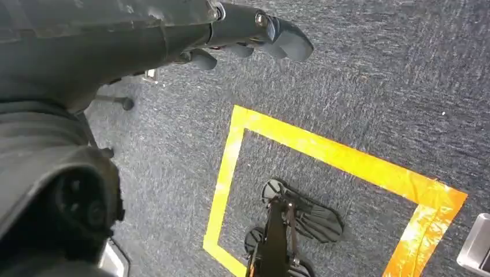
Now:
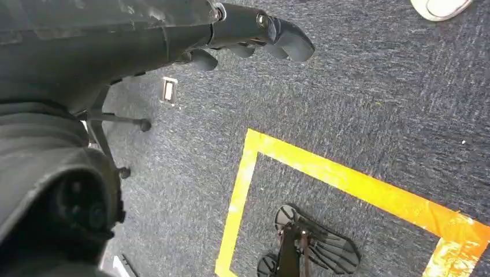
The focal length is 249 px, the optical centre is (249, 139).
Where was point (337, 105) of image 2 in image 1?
[324, 79]
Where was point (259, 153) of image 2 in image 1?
[245, 129]
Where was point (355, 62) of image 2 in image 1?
[342, 35]
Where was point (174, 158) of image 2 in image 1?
[159, 137]
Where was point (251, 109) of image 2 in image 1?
[237, 85]
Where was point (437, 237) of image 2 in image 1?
[415, 204]
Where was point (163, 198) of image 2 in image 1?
[149, 178]
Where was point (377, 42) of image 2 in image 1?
[364, 15]
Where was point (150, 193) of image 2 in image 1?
[135, 173]
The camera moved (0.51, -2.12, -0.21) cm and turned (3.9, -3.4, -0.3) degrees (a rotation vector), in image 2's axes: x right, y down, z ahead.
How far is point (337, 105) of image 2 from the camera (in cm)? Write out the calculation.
In image 1: (324, 79)
Lens distortion: small
Corrected for the turn = (324, 79) rotated by (-3.9, 3.4, 0.3) degrees = (340, 96)
Parallax in y = 96 - 105 = -9 px, too small to triangulate
Estimated depth ≈ 59.8 cm
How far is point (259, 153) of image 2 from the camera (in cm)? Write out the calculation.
In image 1: (245, 129)
Lens distortion: small
Corrected for the turn = (245, 129) rotated by (-3.9, 3.4, 0.3) degrees = (260, 146)
Parallax in y = 146 - 153 = -7 px, too small to triangulate
Estimated depth ≈ 76.4 cm
